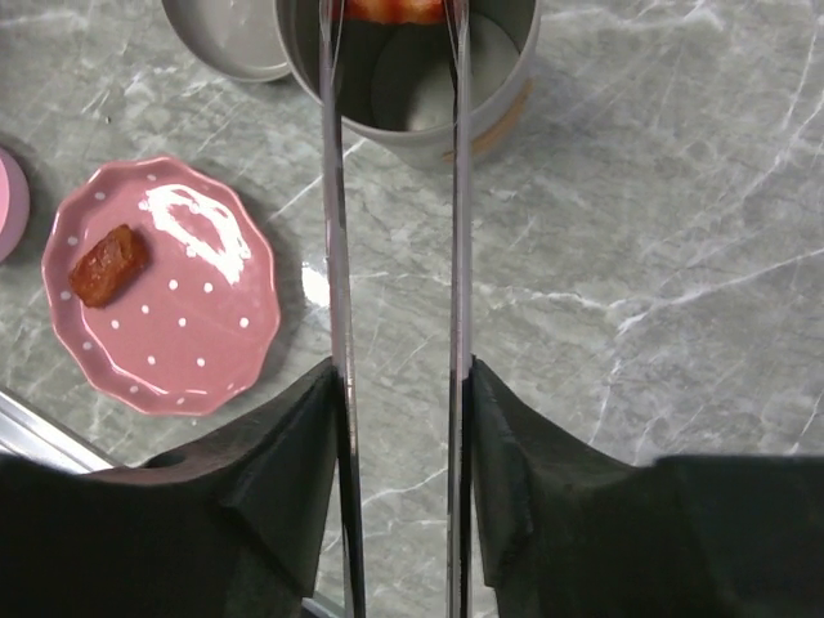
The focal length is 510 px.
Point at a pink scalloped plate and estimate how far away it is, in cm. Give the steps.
Position in the image: (178, 344)
Endpoints: (90, 180), (233, 395)
Size in pixels = √((233 − 90)² + (395 − 180)²) = 258 px
Physical size ≈ 19.2 cm
Depth = focal length × physical size / size in pixels = 510 × 19.2 / 258 = 38.0 cm
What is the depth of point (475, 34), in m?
0.326
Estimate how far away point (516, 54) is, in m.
0.324
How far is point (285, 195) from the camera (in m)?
0.371
